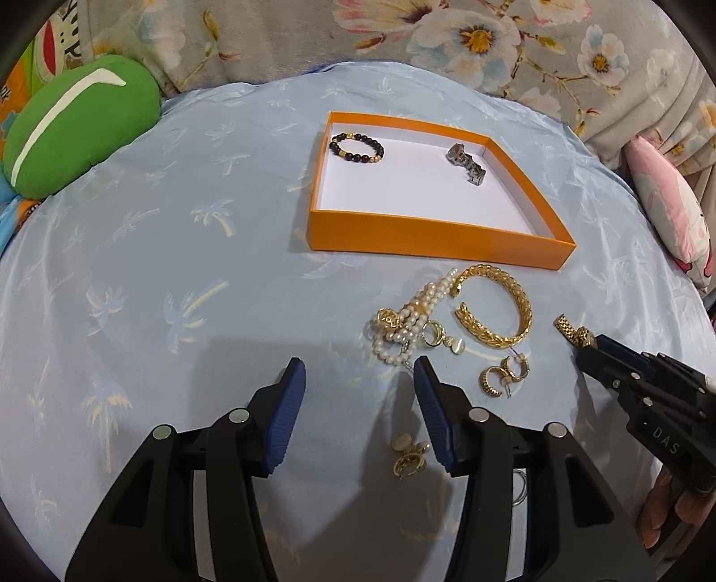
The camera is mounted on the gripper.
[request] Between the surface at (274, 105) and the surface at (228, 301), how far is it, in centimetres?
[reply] Just about 32.8 cm.
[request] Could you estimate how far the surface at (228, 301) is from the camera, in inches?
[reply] Close to 5.7 in.
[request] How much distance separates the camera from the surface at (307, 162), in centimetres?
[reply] That's 24.4 cm.
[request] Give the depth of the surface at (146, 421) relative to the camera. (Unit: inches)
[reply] Looks like 3.8 in.
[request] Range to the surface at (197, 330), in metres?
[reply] It's 0.132 m away.
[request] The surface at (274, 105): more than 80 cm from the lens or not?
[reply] No
